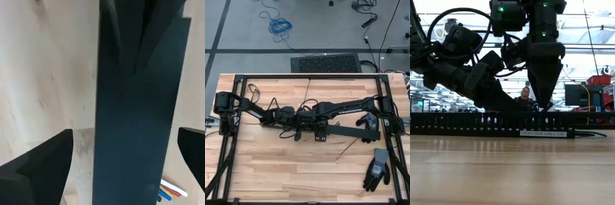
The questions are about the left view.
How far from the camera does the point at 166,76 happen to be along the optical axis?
0.100m

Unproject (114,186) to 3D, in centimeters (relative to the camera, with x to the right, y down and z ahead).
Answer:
(0.8, 5.6, 12.2)

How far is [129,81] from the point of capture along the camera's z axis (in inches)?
3.92

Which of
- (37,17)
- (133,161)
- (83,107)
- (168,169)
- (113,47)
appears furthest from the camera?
(168,169)

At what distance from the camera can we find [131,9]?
0.070 m

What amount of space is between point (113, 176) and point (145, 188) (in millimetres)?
25

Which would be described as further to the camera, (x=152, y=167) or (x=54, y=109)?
(x=54, y=109)

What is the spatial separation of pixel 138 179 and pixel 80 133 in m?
0.074

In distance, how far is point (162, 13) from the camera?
0.072 metres

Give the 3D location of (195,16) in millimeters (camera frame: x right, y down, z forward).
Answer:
(73, -67, 143)

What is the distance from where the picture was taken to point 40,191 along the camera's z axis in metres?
0.062

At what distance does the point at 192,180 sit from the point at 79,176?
122 millimetres

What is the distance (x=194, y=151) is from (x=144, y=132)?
31 mm

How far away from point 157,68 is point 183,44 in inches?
0.70

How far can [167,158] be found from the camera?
187mm

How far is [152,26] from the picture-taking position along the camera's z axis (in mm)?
77

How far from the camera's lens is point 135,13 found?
2.82 inches

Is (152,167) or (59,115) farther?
(59,115)

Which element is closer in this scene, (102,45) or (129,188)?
(102,45)

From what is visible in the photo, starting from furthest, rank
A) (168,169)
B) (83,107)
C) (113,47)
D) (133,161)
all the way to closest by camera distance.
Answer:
(168,169), (83,107), (133,161), (113,47)

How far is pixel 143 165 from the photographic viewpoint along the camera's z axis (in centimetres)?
11.9

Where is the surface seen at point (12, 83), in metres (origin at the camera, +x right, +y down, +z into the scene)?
(-0.077, -0.016, 0.161)

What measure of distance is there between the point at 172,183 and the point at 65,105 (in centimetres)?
14.3
